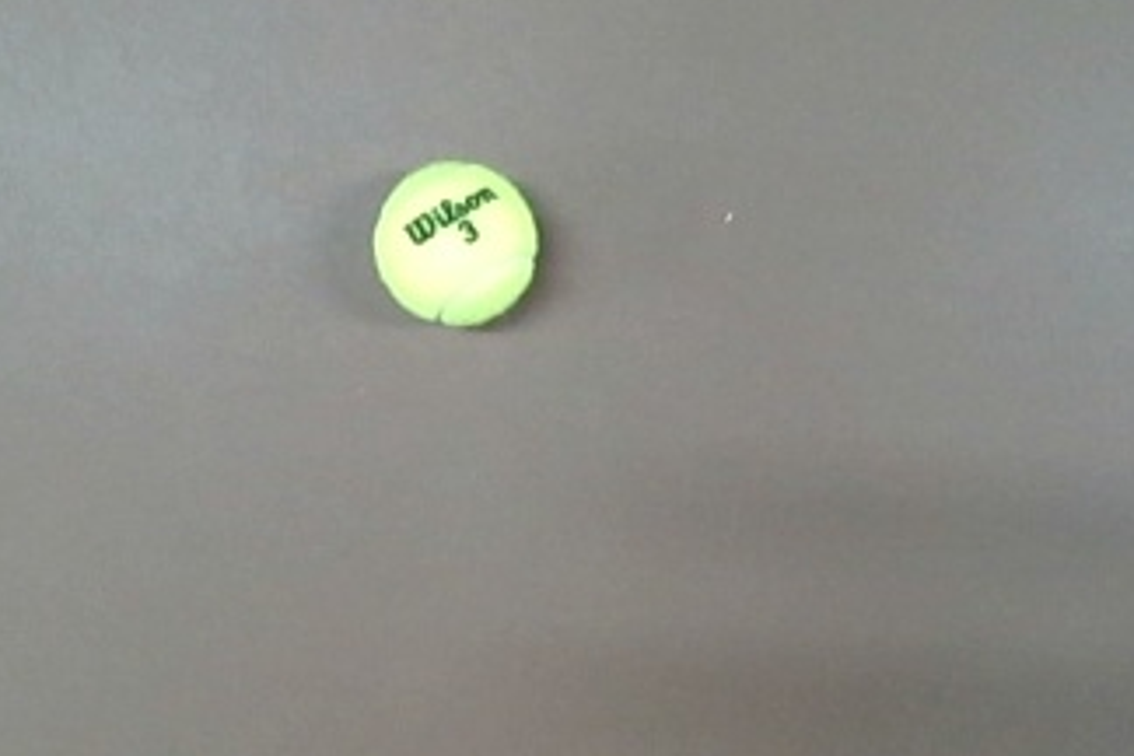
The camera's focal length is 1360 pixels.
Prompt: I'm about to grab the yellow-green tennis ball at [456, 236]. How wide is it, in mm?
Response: About 67 mm

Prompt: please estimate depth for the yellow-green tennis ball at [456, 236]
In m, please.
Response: About 0.553 m

